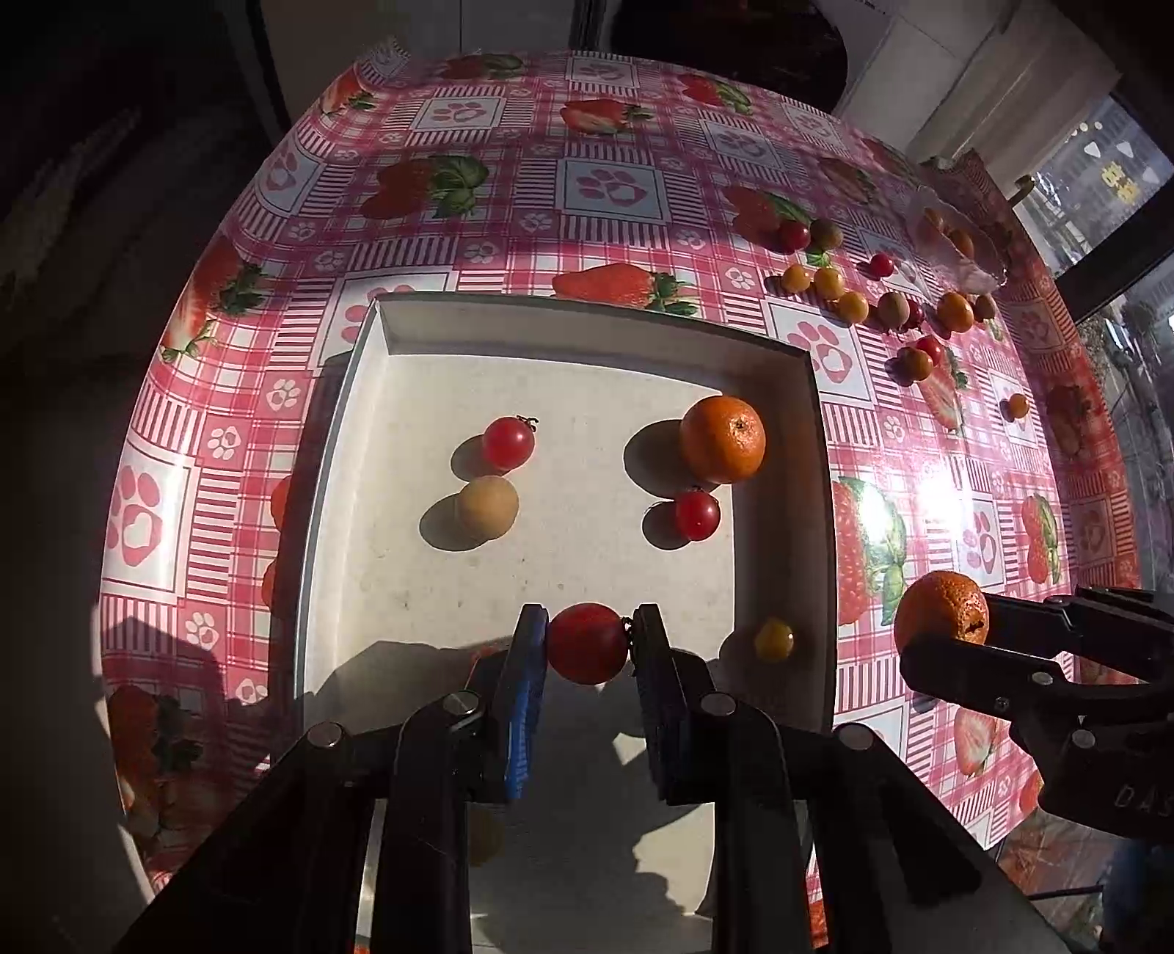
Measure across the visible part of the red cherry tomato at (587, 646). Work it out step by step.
True span ≈ 2.3 cm
Endpoints: (587, 602), (587, 685)
Span in pixels = 685 - 602 = 83 px
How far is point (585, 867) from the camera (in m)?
0.155
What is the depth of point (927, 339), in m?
0.248
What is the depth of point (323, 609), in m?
0.158
